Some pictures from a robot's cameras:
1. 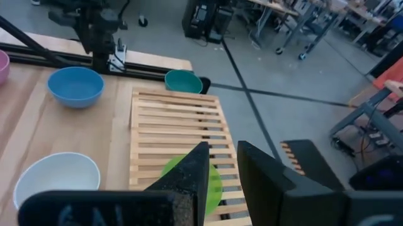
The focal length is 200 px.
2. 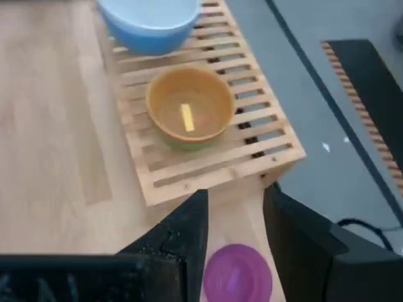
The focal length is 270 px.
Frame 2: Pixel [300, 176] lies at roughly 1.54 meters from the camera.
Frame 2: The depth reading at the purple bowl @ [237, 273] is 0.48 meters.
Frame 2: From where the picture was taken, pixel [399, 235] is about 1.48 meters away.
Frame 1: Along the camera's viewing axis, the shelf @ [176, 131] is 0.49 meters out.
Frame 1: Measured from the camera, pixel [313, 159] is 2.09 meters away.
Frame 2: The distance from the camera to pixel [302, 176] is 1.54 meters.
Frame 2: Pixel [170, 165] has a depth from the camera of 0.38 meters.
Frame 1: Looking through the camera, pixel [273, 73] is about 3.11 meters away.
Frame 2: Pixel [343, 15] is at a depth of 2.25 meters.
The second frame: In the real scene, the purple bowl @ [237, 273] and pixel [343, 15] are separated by 2.51 meters, point to point.
